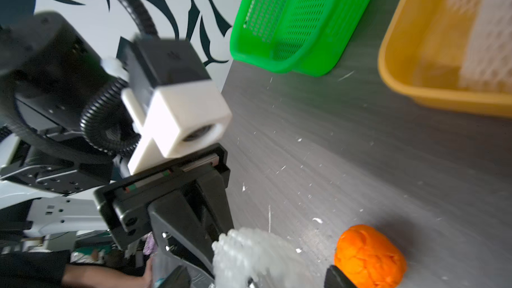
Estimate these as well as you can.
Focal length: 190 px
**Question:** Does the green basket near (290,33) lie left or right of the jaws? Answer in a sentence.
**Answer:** Relative to my fingers, the green basket near (290,33) is on my right.

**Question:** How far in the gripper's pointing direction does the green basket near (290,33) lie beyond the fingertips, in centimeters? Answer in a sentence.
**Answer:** Projected onto the approach axis, the distance from the fingertips to the green basket near (290,33) comes to 42.0 cm.

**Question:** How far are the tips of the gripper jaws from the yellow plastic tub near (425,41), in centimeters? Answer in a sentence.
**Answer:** The gap between the jaw tips and the yellow plastic tub near (425,41) is about 28.9 cm.

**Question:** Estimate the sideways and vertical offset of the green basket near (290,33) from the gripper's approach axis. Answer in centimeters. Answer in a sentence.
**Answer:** The in-plane displacement from the gripper axis to the green basket near (290,33) amounts to 6.4 cm to the right and 14.6 cm up.

